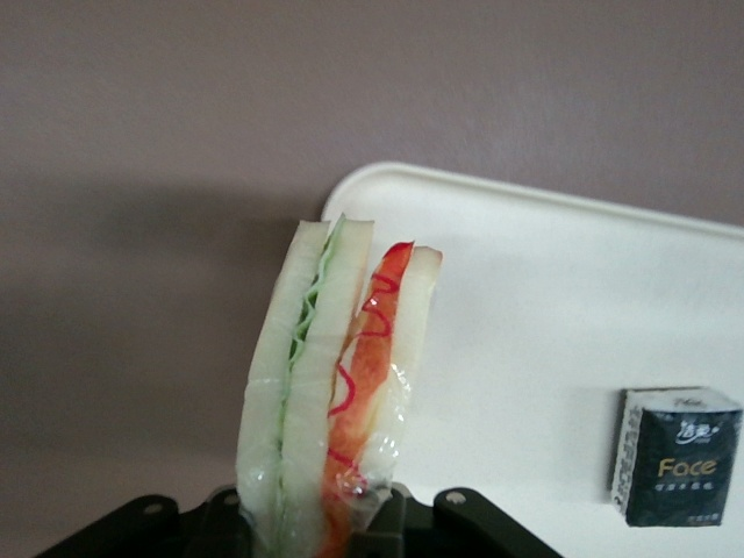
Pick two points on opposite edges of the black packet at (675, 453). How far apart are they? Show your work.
Real size ≈ 7.7 cm
Edge pixels: (666, 526), (685, 387)
Size in the image = sqrt((685 - 666)^2 + (526 - 387)^2) = 140 px
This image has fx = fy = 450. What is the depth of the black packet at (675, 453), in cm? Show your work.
Depth = focal length * real size / size in the image = 450 * 7.7 / 140 = 24.8 cm
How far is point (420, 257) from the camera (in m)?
0.15
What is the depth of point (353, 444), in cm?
11.8
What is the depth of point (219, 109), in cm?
22.4
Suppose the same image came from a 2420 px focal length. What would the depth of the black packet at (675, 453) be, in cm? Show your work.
Depth = focal length * real size / size in the image = 2420 * 7.7 / 140 = 133.1 cm
